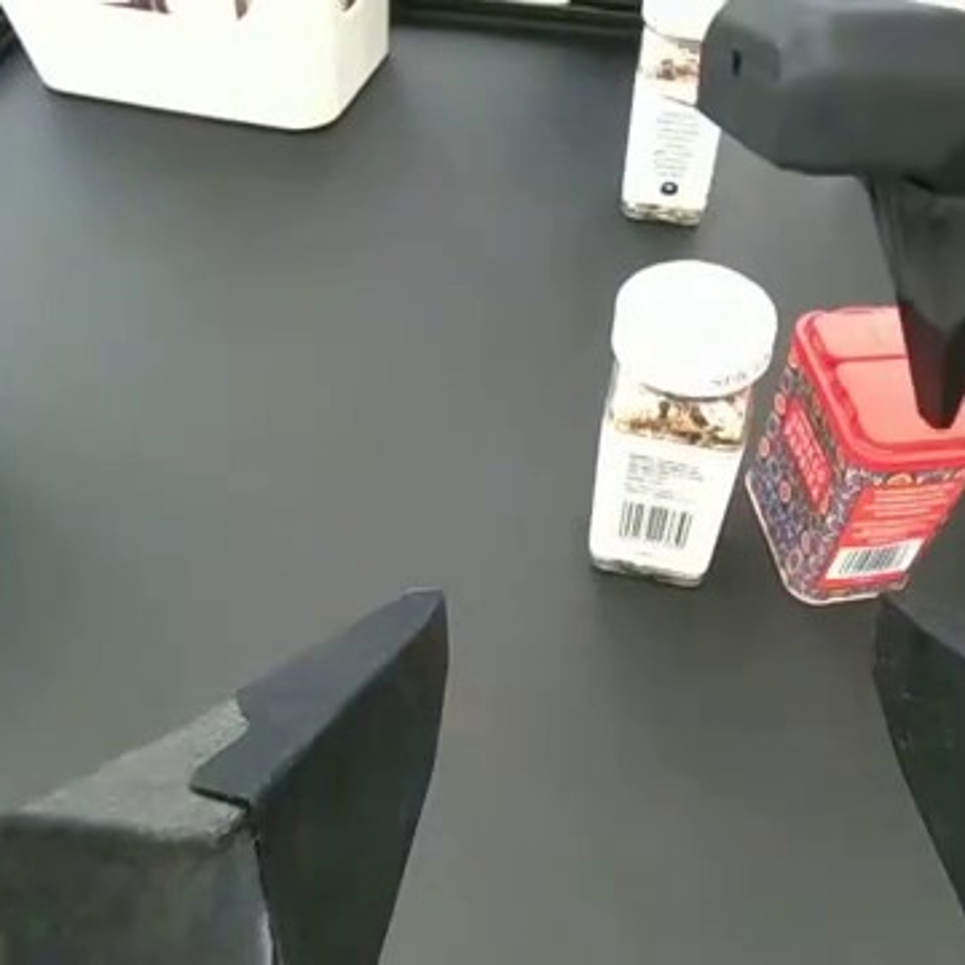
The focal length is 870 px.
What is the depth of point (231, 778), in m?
0.062
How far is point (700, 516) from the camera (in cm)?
27.5
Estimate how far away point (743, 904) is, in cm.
24.5
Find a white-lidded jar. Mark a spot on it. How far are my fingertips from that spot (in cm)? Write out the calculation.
Where the fingertips would meet: at (658, 643), depth ~ 11.0 cm
White-lidded jar: at (682, 416), depth ~ 24.5 cm
Forward = object depth - fingertip depth = 24.5 - 11.0 = 13.5 cm
Right of the fingertips ~ 1.9 cm
Down from the fingertips ~ -4.0 cm
Total distance = sqrt(forward**2 + right**2 + down**2) = sqrt(13.5**2 + 1.9**2 + (-4.0)**2) = 14.2 cm
